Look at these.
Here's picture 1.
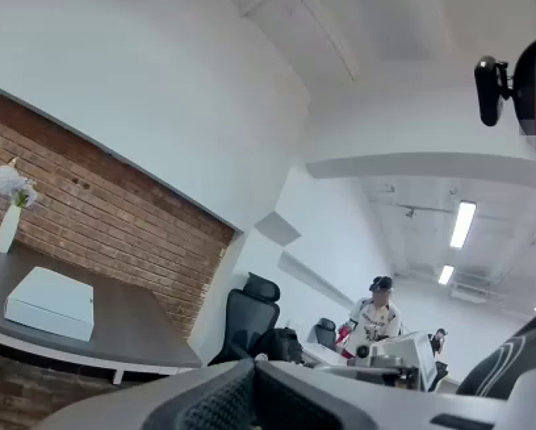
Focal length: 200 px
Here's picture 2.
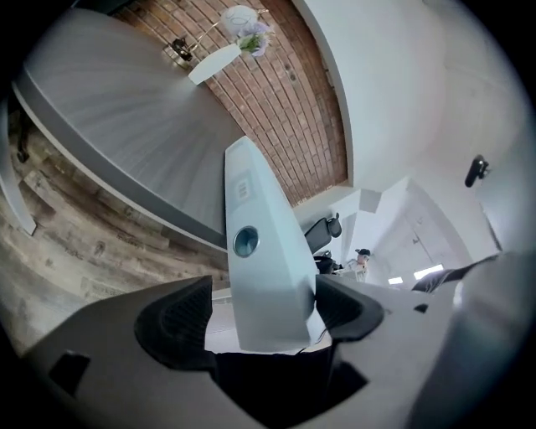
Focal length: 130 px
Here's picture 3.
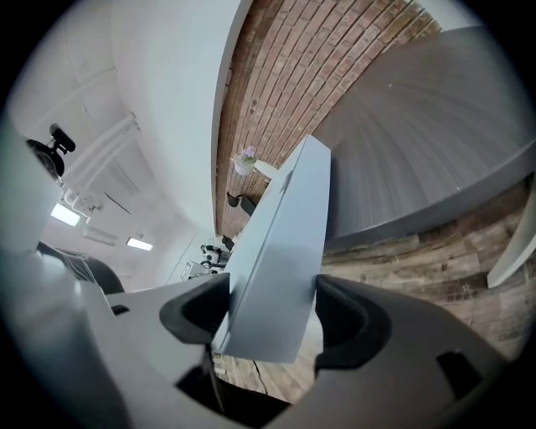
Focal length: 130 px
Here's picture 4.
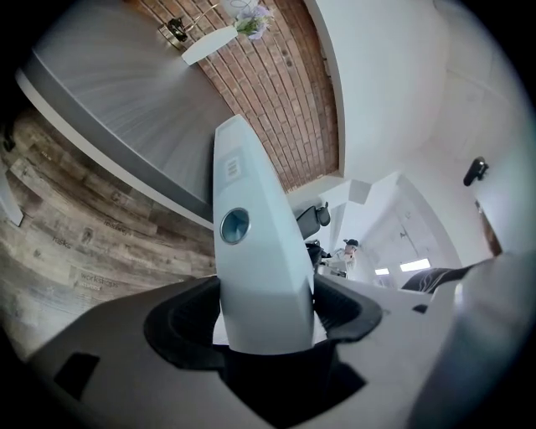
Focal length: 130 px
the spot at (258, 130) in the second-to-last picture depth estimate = 0.86 m
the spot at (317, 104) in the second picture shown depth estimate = 0.67 m
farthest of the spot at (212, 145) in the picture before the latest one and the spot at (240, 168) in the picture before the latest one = the spot at (212, 145) in the picture before the latest one
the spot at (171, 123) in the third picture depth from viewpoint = 0.88 m
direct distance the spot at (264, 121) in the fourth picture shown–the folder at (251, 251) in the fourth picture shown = 0.92 m
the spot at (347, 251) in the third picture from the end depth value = 2.88 m
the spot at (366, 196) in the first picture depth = 3.10 m
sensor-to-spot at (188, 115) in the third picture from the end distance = 0.18 m
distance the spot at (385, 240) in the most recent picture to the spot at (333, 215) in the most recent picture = 2.66 m
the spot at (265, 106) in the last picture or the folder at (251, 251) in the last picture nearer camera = the folder at (251, 251) in the last picture
